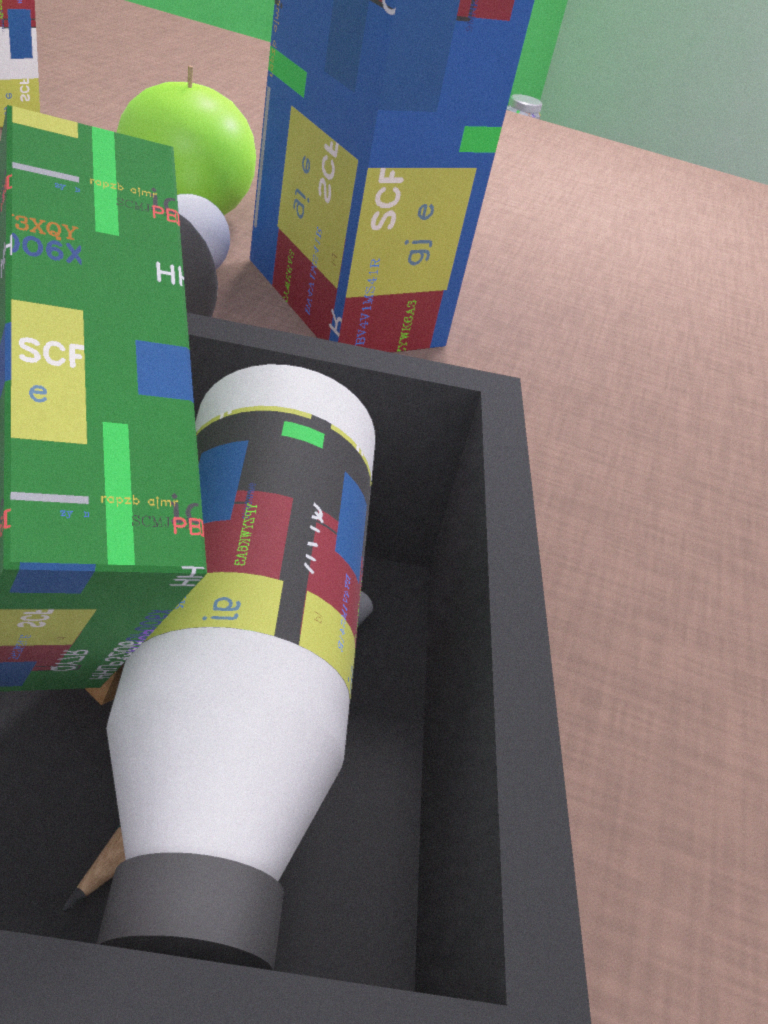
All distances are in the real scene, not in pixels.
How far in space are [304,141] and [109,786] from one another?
0.978 ft

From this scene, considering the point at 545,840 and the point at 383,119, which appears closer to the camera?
the point at 545,840

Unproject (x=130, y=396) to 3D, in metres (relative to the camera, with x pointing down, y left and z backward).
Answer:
(-0.018, 0.041, -0.145)

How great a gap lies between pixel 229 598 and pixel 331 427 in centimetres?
5.6

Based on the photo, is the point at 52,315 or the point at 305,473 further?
the point at 305,473

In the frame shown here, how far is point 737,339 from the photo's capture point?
0.524 meters

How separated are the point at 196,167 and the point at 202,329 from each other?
235mm

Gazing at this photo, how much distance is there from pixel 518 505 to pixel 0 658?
0.409 feet

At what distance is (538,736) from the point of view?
17.3 cm

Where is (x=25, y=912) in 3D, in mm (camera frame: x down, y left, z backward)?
(88, 79, -200)

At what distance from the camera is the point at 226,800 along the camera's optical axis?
15.6cm

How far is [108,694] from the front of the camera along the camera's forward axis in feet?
0.724

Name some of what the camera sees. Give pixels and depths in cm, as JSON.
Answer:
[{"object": "bottle", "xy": [244, 673], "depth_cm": 16.4}]

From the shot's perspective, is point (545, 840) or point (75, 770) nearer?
point (545, 840)

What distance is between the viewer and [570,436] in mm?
407

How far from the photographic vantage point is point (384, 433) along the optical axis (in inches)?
11.06

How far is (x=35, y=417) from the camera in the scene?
136 millimetres

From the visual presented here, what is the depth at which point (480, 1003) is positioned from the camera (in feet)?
0.434
